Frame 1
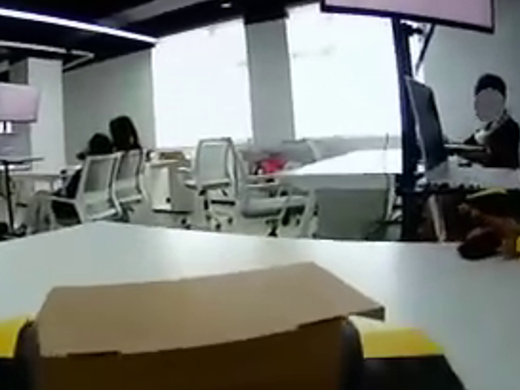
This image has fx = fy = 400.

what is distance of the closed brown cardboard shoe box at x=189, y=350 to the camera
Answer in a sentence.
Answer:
Seen from the camera, the closed brown cardboard shoe box at x=189, y=350 lies at a depth of 0.279 metres.
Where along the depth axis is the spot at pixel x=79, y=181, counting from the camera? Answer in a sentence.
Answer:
From the viewpoint of this photo, the spot at pixel x=79, y=181 is 2.864 metres away.
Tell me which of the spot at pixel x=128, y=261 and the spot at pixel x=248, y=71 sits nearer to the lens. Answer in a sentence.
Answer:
Comparing the spot at pixel x=128, y=261 and the spot at pixel x=248, y=71, the smaller distance from the camera belongs to the spot at pixel x=128, y=261.
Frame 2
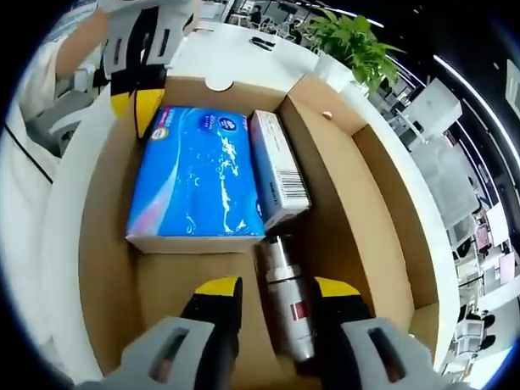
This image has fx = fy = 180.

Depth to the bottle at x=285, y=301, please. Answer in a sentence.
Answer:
The bottle at x=285, y=301 appears at a camera distance of 0.125 metres.
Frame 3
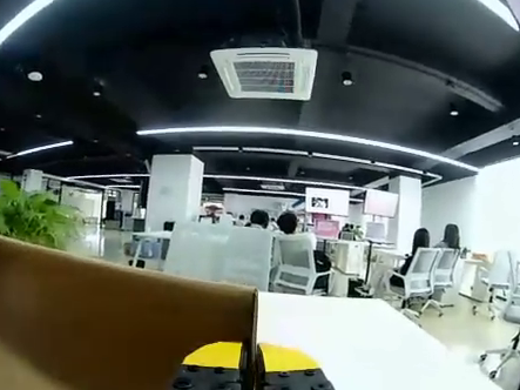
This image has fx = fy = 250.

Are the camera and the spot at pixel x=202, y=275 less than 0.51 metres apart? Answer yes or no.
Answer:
No.
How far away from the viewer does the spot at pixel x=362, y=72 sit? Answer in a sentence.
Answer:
The camera depth at the spot at pixel x=362, y=72 is 2.397 metres.
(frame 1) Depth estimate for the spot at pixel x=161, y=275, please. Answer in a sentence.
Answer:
By my estimate, the spot at pixel x=161, y=275 is 0.697 metres from the camera.
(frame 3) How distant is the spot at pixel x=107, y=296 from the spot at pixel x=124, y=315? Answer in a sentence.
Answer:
Going straight from the spot at pixel x=124, y=315 to the spot at pixel x=107, y=296 covers 0.020 metres.
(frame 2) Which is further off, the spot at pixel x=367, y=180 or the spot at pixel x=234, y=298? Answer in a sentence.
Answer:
Between the spot at pixel x=367, y=180 and the spot at pixel x=234, y=298, the greater distance from the camera belongs to the spot at pixel x=367, y=180.
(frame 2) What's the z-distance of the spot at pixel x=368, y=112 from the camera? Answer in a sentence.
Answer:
Relative to the camera, the spot at pixel x=368, y=112 sits at a depth of 0.666 metres.
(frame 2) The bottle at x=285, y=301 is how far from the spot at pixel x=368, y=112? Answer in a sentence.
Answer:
The distance of the spot at pixel x=368, y=112 from the bottle at x=285, y=301 is about 0.872 metres.
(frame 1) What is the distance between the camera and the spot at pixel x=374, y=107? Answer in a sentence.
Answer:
Measured from the camera, the spot at pixel x=374, y=107 is 4.675 metres away.
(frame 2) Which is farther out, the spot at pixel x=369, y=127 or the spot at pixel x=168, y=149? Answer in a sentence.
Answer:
Given the spot at pixel x=369, y=127 and the spot at pixel x=168, y=149, the farther one from the lens is the spot at pixel x=369, y=127.
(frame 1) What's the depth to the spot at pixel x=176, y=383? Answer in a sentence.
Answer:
From the lens, the spot at pixel x=176, y=383 is about 0.281 metres away.
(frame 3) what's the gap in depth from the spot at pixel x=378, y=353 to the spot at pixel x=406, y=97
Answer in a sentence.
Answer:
The camera's distance to the spot at pixel x=406, y=97 is greater than its distance to the spot at pixel x=378, y=353 by 2.216 metres.
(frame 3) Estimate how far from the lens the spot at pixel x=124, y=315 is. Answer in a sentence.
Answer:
Along the camera's viewing axis, the spot at pixel x=124, y=315 is 0.139 metres out.
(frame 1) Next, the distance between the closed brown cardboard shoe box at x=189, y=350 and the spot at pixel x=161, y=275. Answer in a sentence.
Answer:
The spot at pixel x=161, y=275 lies at a distance from the closed brown cardboard shoe box at x=189, y=350 of about 0.438 metres.
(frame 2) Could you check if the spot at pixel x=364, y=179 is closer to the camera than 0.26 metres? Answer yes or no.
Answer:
Yes.
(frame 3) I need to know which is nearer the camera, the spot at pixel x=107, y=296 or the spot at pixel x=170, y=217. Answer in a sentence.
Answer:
Between the spot at pixel x=107, y=296 and the spot at pixel x=170, y=217, the one more in the foreground is the spot at pixel x=107, y=296.
